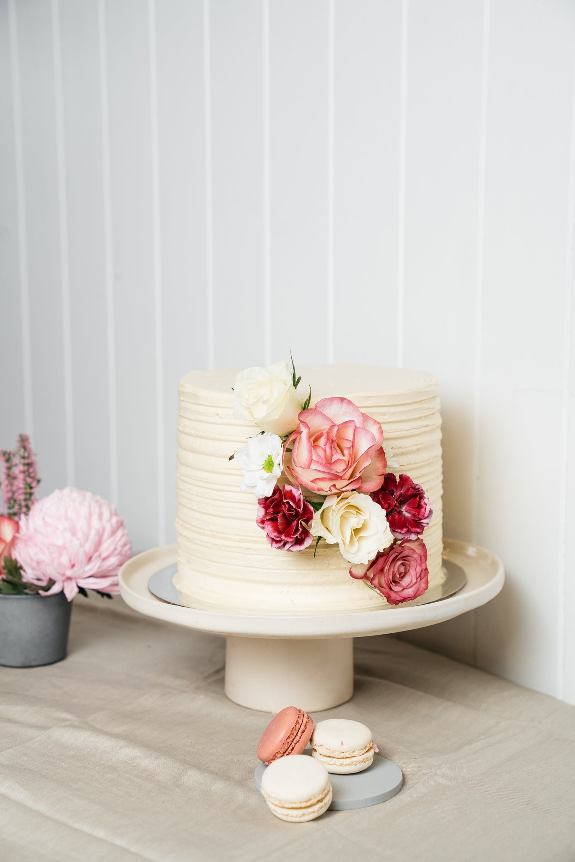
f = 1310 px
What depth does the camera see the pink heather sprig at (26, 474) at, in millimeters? 1204 mm
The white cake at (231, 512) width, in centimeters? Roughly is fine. 21 cm
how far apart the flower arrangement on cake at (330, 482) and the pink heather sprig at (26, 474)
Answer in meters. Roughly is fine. 0.40 m
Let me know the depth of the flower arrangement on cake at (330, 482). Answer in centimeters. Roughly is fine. 91 cm
